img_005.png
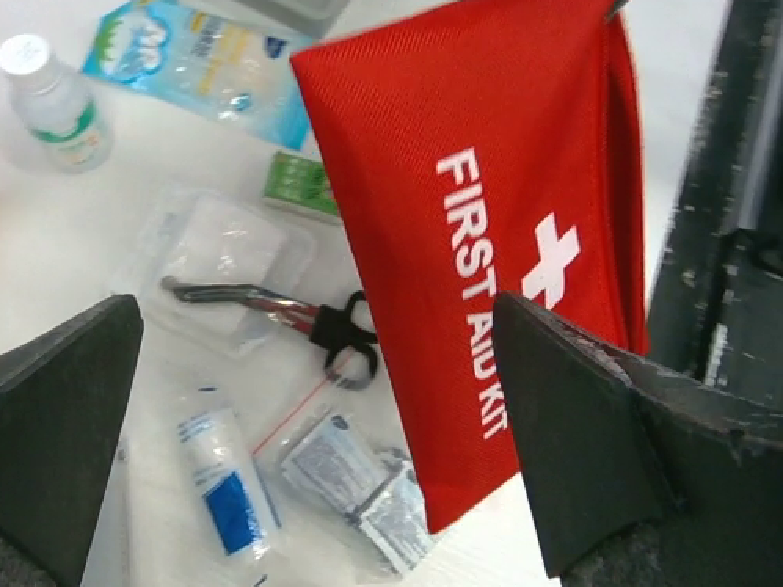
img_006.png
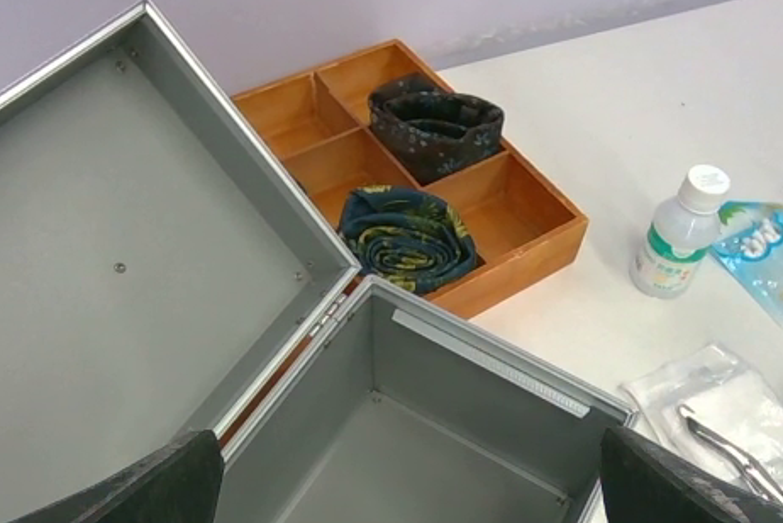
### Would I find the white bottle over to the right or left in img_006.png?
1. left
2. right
2

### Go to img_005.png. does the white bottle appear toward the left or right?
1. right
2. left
2

